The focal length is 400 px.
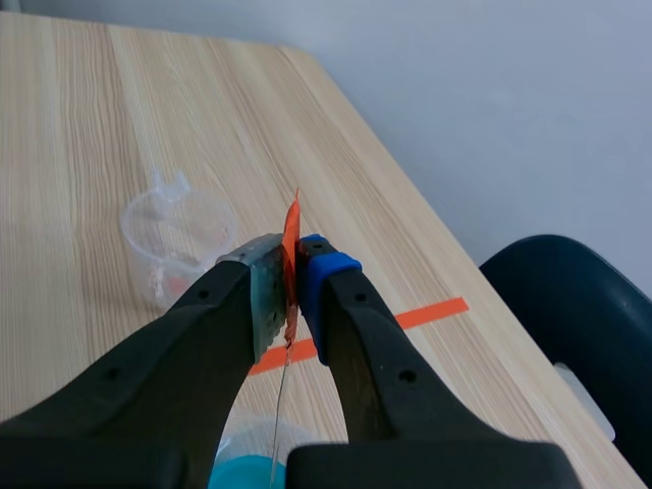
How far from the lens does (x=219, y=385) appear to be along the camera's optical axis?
0.089m

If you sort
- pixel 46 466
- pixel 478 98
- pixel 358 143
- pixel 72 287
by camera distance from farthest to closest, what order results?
pixel 478 98 > pixel 358 143 > pixel 72 287 > pixel 46 466

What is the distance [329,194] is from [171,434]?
1.669ft

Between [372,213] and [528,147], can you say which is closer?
[372,213]

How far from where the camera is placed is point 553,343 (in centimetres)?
55.7

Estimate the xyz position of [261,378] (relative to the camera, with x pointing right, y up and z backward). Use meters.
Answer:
(-0.064, -0.124, -0.363)

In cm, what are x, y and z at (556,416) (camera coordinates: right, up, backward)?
(25.1, -19.5, -44.0)

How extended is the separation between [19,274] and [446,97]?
828 mm

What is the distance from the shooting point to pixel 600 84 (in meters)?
0.797

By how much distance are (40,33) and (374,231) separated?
0.596m

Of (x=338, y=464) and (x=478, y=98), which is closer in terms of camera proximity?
(x=338, y=464)

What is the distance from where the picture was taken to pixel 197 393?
0.258 feet

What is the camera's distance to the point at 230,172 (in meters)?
0.534

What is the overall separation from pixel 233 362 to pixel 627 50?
96.1 cm

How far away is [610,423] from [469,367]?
9.51 inches

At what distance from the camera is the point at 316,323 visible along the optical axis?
108 mm

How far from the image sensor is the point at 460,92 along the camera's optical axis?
86.7 cm

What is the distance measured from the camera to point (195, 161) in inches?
20.77

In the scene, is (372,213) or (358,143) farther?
(358,143)

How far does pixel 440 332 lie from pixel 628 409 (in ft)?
0.873

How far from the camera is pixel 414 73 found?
2.818 feet

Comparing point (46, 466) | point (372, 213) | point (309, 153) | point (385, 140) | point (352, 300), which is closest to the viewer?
point (46, 466)

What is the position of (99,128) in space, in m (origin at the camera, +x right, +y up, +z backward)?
(-0.301, 0.147, -0.511)
